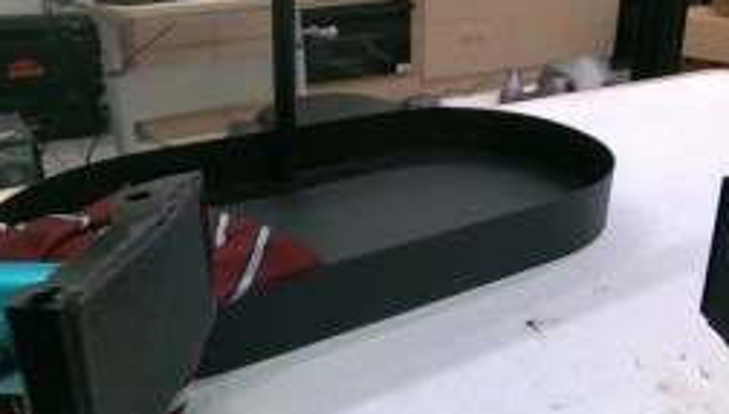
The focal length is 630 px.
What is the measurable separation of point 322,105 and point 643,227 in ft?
3.736

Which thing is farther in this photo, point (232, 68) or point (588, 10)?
point (588, 10)

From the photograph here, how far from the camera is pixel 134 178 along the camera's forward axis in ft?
1.069

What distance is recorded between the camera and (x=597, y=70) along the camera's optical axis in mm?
2536

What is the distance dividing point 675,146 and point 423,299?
268 millimetres

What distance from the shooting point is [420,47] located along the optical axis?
293.0 centimetres

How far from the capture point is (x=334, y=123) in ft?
1.241

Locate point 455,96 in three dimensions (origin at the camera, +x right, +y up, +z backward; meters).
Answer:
(0.455, 0.546, -3.080)

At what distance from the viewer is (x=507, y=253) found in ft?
0.849

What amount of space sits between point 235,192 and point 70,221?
0.143 m

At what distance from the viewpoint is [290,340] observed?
0.220 metres

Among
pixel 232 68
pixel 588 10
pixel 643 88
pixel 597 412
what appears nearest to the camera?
pixel 597 412

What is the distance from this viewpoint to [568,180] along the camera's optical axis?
1.169ft

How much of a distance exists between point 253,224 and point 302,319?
0.129 ft

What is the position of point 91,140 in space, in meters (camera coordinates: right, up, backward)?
(-1.102, 0.272, -2.585)

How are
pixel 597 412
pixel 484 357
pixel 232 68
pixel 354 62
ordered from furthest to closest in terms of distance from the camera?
pixel 354 62, pixel 232 68, pixel 484 357, pixel 597 412

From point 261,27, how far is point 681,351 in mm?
2508

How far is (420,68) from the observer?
2.972 metres

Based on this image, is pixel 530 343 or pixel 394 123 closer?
pixel 530 343

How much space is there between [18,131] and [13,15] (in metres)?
1.157

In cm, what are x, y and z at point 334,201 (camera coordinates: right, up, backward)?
(-1.6, 0.3, -34.3)

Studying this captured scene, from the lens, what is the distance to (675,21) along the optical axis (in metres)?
1.364
